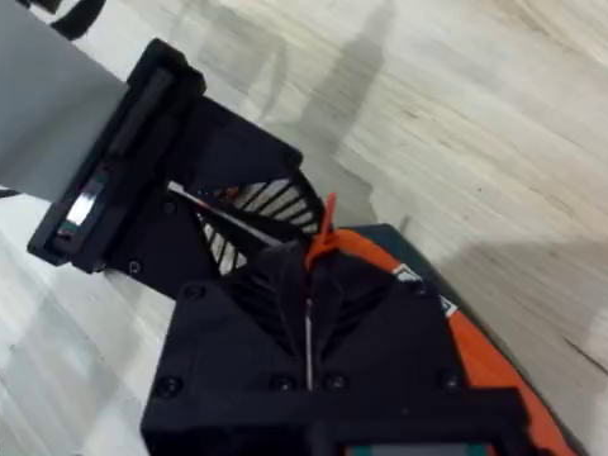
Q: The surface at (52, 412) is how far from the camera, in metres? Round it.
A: 0.38 m from the camera.
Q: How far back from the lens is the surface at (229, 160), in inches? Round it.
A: Close to 8 in.
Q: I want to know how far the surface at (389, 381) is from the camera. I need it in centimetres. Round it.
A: Maybe 11 cm.
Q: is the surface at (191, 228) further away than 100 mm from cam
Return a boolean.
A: True
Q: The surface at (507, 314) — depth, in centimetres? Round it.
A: The surface at (507, 314) sits about 27 cm away.
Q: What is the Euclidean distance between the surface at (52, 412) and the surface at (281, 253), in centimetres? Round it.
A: Best guess: 32 cm.
